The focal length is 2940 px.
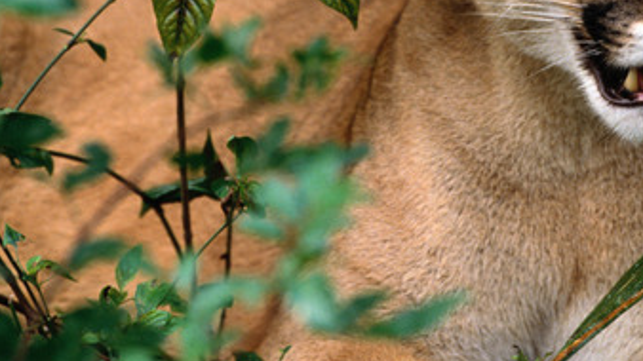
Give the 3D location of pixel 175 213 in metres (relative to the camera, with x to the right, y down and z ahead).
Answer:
(-0.42, 0.10, 8.63)

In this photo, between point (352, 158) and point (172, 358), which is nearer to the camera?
point (352, 158)

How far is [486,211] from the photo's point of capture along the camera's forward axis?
6853 mm

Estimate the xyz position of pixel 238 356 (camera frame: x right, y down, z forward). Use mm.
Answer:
(-163, 346, 5818)

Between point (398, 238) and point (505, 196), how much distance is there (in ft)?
0.88

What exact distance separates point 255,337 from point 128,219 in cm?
118

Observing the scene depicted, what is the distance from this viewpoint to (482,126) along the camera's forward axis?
22.8 feet

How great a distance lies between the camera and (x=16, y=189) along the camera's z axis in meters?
9.29

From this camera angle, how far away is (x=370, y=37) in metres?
8.66

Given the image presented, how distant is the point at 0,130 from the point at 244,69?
83cm

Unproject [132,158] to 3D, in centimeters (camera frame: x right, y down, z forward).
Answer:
(-57, -7, 897)

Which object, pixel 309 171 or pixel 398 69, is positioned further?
pixel 398 69

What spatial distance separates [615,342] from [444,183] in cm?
55

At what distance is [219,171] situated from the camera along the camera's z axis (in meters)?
6.07

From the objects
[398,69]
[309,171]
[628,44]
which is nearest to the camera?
[309,171]

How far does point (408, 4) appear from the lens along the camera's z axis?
7797 millimetres

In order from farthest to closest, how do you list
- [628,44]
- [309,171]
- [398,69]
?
1. [398,69]
2. [628,44]
3. [309,171]

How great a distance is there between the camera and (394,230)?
692 centimetres

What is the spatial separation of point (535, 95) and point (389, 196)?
0.44 m

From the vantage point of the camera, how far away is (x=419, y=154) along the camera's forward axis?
702cm

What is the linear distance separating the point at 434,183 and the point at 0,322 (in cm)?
286

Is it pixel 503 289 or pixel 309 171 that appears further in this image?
pixel 503 289

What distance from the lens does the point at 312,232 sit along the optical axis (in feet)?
9.87
